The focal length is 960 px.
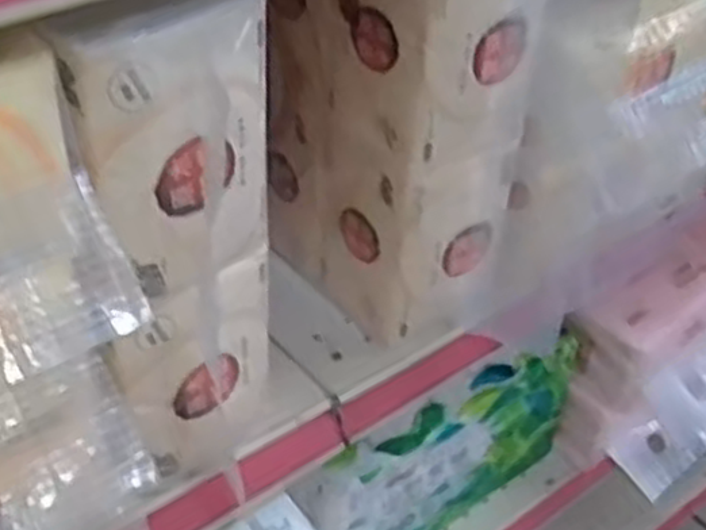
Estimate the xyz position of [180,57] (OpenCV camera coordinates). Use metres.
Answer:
(-0.064, -0.078, 0.353)

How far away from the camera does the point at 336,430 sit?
0.56 metres

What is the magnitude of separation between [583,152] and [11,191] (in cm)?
34.1

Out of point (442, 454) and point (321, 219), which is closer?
point (321, 219)

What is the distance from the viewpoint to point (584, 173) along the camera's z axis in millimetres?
562

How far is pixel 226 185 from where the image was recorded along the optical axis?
0.40 m

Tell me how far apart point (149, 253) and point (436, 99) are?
16.7 cm

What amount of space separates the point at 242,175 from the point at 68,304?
0.09 m

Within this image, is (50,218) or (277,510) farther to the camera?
(277,510)

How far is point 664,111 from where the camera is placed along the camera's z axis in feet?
1.96

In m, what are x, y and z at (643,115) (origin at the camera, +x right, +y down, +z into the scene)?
(0.177, -0.092, 0.585)

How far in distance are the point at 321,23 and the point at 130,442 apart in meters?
0.24

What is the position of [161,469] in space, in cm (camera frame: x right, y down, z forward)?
(-9.7, 10.3, 48.5)

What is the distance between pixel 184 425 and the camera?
0.47m

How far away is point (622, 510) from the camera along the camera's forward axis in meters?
1.22

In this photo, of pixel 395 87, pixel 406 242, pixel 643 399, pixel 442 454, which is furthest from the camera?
pixel 643 399

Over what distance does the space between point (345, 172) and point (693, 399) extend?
0.47 m

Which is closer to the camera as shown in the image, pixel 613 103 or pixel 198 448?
pixel 198 448

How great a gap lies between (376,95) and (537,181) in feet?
0.38

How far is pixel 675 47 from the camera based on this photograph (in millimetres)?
579

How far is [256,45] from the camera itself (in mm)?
379

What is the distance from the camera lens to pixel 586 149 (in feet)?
1.82

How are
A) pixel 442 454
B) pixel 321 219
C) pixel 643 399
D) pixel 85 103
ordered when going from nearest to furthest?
1. pixel 85 103
2. pixel 321 219
3. pixel 442 454
4. pixel 643 399
